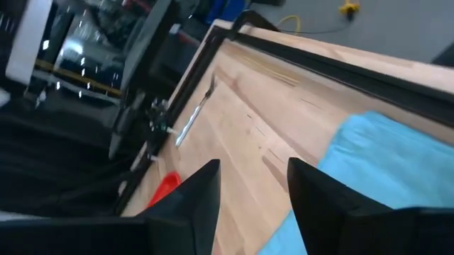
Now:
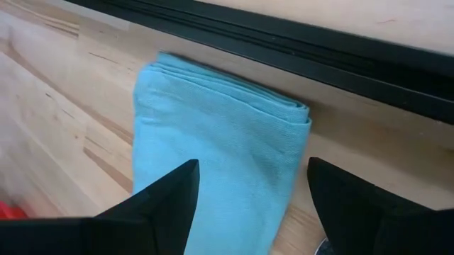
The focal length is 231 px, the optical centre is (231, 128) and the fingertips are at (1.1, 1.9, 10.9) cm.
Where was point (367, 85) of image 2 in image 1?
out of view
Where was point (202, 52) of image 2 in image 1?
[407, 116]
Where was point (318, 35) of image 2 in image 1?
out of view
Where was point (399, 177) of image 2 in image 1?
out of view
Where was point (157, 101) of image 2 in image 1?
[356, 138]
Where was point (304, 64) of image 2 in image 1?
out of view
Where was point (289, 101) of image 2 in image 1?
out of view
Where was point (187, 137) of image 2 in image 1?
[375, 169]
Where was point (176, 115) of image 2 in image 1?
[370, 151]
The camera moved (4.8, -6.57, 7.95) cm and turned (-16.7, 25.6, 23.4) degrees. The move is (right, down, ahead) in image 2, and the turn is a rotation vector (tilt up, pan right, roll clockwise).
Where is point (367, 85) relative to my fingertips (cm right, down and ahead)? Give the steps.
In image 1: out of view, so can't triangulate
Depth ≈ 9.1 cm
Right of the camera = (x - centre x) · depth / focal length = (367 - 231) · 9.1 / 231 = 5.4 cm
Down from the camera = (y - centre y) · depth / focal length = (85 - 128) · 9.1 / 231 = -1.7 cm
From the fingertips = (right, down, depth) - fingertips = (5.4, -1.7, 9.1) - (1.1, 1.9, 10.9) = (4.3, -3.6, -1.8) cm
Between the fingers? no
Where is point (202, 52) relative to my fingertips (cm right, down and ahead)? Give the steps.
In image 1: (407, 116)
Lens distortion: small
Without the rotation = (407, 116) rotated by (16.7, -25.6, -23.4) degrees = (260, 11)
Shift in x = 260 - 202 = 58 px
Pixels from centre = 260 - 231 = 29 px
Depth = (focal length · move right - pixels from centre · move ahead) / shift = (231 · 4.8 - 29 · 7.95) / 58 = (1108.8 - 230.55) / 58 = 878.25 / 58 = 15.1 cm
Right of the camera = (x - centre x) · depth / focal length = (202 - 231) · 15.1 / 231 = -1.9 cm
Down from the camera = (y - centre y) · depth / focal length = (52 - 128) · 15.1 / 231 = -5.0 cm
From the fingertips = (right, down, depth) - fingertips = (-1.9, -5.0, 15.1) - (1.1, 1.9, 10.9) = (-3.0, -6.9, 4.2) cm
Between the fingers? no
